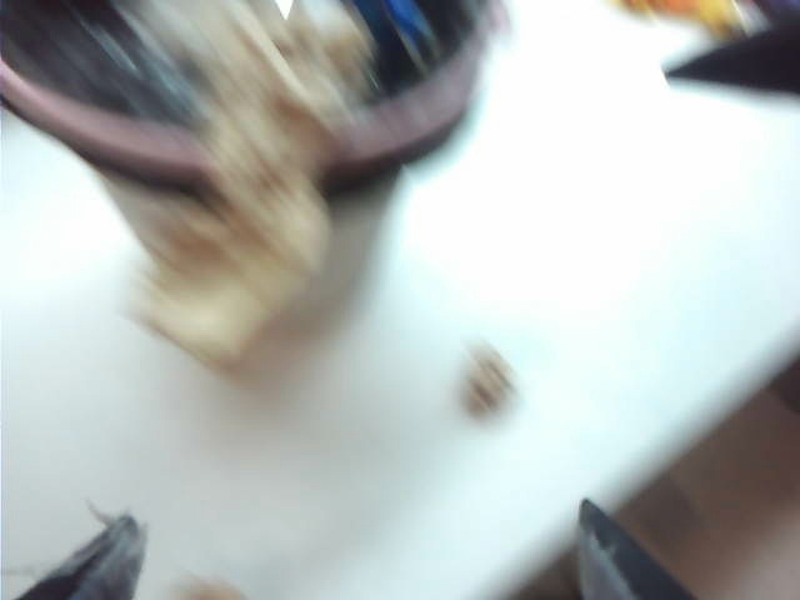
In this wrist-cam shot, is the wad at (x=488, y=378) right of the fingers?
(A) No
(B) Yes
B
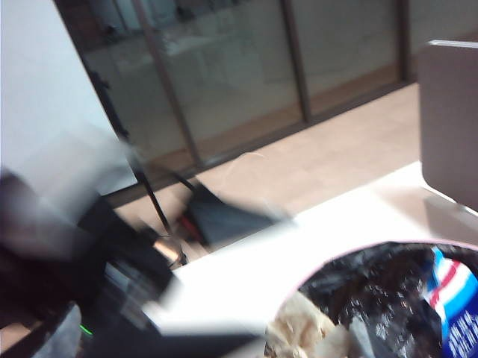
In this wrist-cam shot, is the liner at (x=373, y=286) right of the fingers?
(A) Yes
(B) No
A
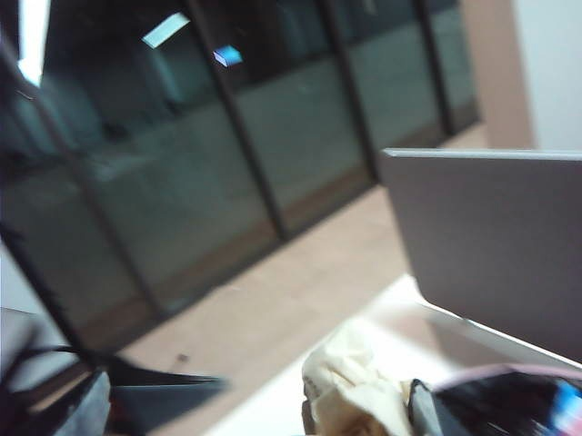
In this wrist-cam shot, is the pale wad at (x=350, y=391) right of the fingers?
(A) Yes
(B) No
A
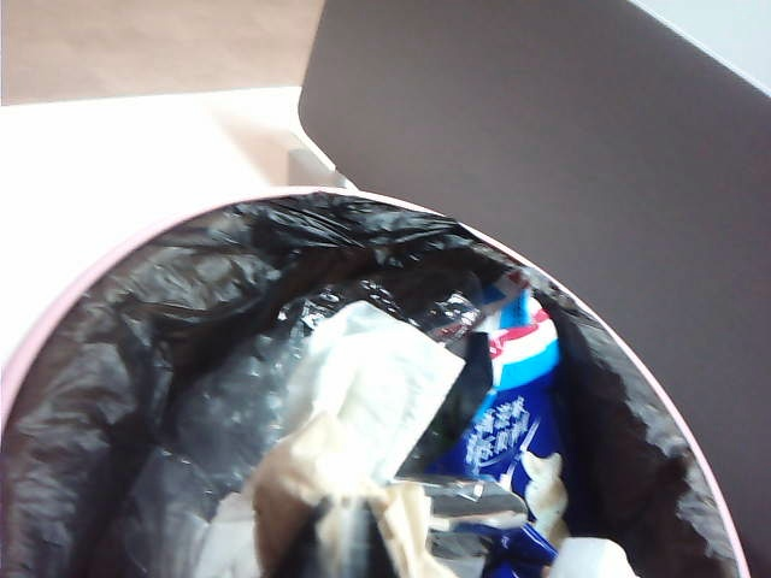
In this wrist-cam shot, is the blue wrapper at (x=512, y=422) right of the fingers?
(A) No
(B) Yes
B
